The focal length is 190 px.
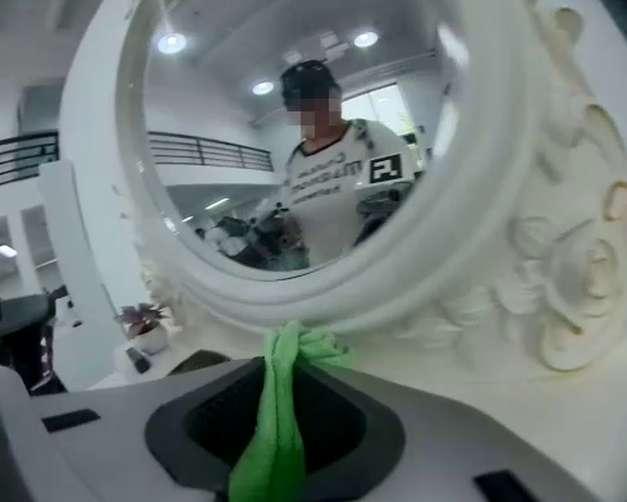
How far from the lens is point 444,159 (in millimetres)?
88

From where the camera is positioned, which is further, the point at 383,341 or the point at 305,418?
the point at 383,341

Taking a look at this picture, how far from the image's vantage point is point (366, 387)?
2.85 inches

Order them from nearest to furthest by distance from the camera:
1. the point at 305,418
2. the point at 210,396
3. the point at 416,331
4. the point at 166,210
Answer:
the point at 210,396 → the point at 305,418 → the point at 416,331 → the point at 166,210

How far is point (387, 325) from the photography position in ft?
0.434

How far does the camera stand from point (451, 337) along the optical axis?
0.389 feet

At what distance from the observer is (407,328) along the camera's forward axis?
129mm

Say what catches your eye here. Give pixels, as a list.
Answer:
- cloth [273,456]

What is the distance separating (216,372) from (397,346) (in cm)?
12.9

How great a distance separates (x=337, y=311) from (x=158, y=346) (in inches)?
12.06

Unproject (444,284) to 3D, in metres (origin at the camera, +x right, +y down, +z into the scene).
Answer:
(0.079, 0.019, 0.106)

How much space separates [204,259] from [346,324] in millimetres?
200

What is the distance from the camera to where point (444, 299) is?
0.373 feet

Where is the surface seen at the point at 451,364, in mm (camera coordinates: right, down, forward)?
(110, 85, 123)

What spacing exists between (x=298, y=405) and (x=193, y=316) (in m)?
0.247

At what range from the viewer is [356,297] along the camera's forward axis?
0.410 feet

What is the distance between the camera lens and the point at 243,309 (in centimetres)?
17.4

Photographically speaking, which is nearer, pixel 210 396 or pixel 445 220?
pixel 210 396
